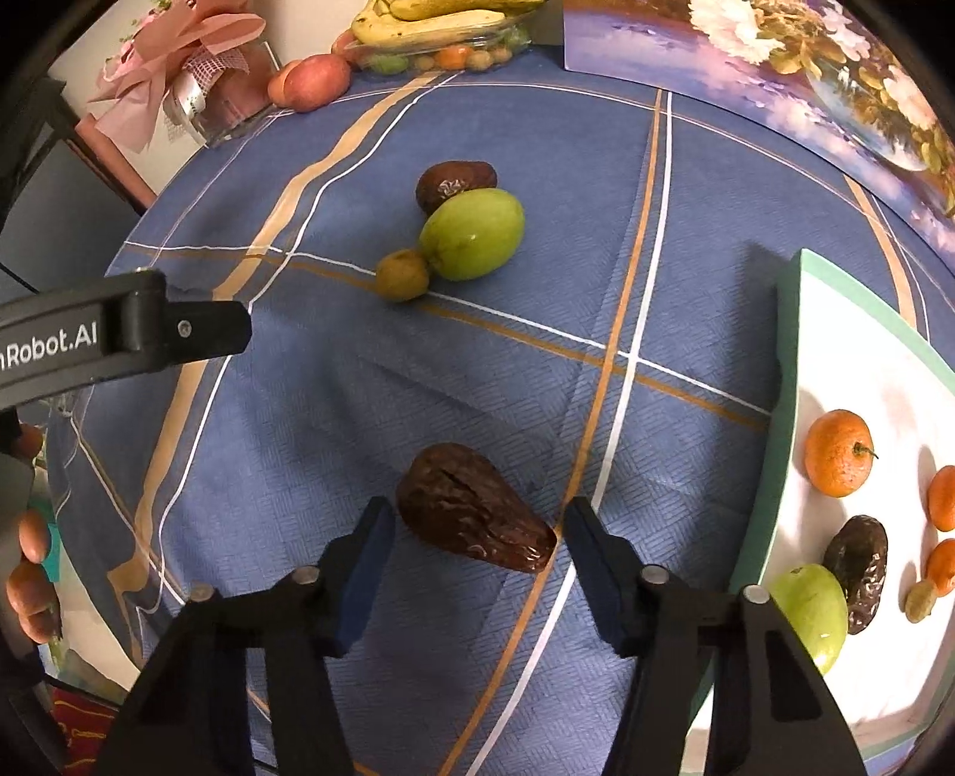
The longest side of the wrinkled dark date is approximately 5.3 centimeters.
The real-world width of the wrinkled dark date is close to 2.9 centimeters.
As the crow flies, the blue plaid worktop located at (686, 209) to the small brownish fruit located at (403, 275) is 15.1 centimeters.
